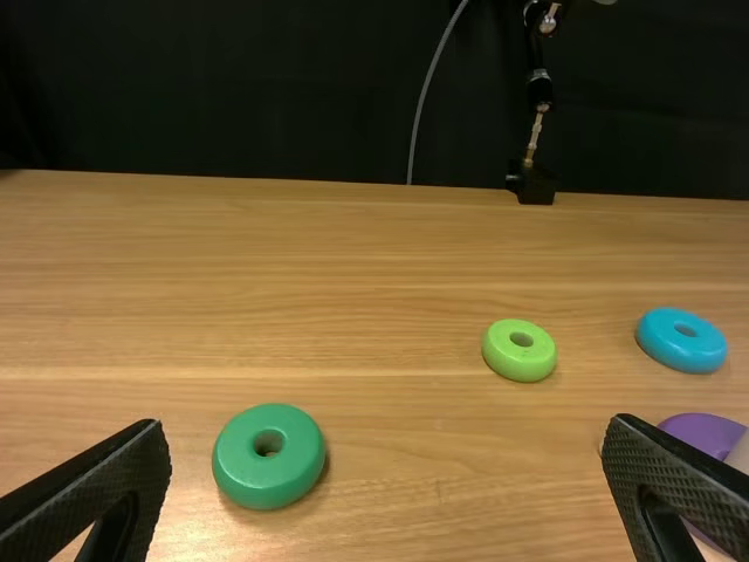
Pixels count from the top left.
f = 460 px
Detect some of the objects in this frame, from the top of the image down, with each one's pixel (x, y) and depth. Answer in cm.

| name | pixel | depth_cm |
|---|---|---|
| blue ring | [679, 340] | 34.2 |
| light green ring | [533, 363] | 30.9 |
| purple ring | [715, 436] | 23.9 |
| dark green ring | [267, 456] | 24.5 |

